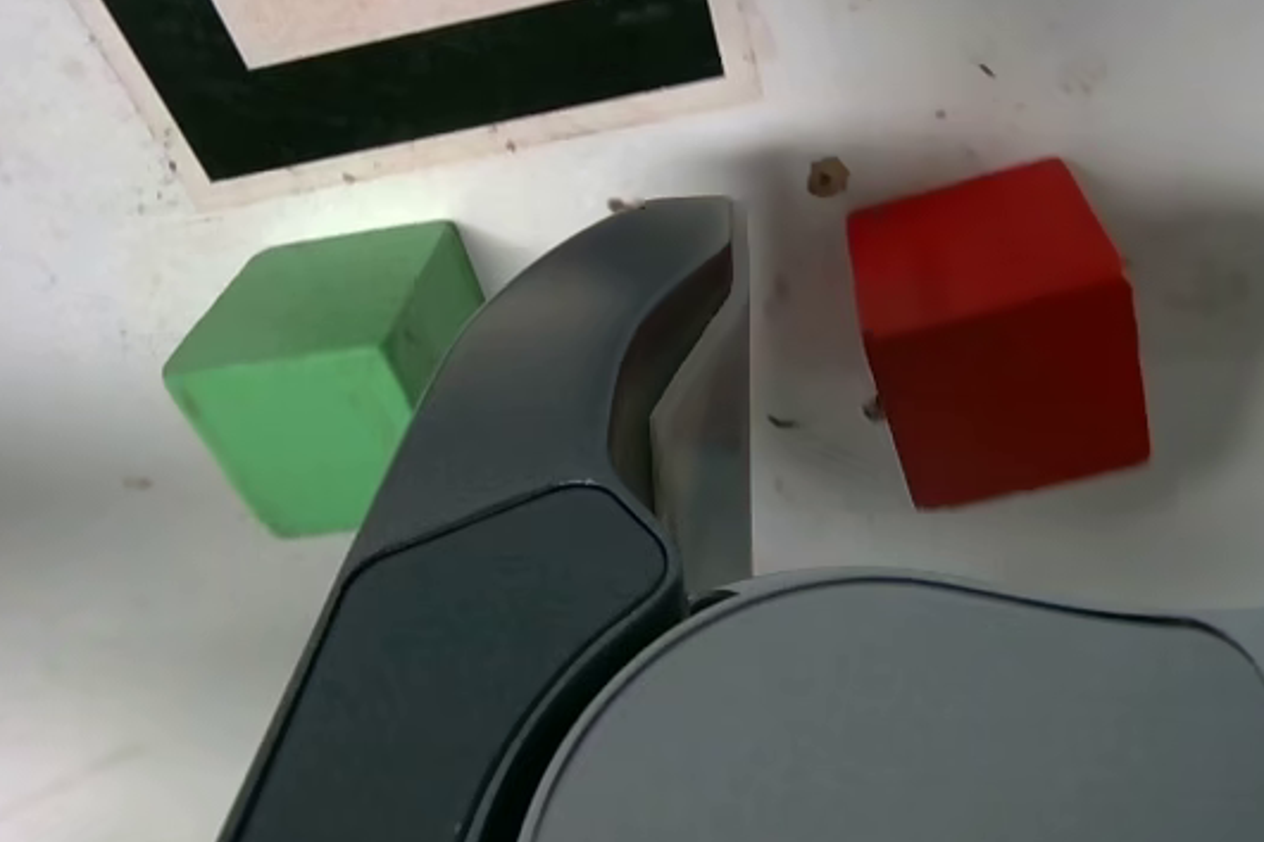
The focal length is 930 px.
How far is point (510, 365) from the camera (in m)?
0.089
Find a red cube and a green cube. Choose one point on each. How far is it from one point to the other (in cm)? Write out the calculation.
Red cube: at (1000, 331), depth: about 13.7 cm
Green cube: at (324, 369), depth: about 14.8 cm
Offset across the image: about 10.5 cm
Depth offset = 14.8 - 13.7 = 1.1 cm
Total distance = sqrt(offset across the image^2 + depth offset^2) = sqrt(10.5^2 + 1.1^2) = 10.6 cm
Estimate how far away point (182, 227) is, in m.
0.171
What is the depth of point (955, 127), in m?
0.158
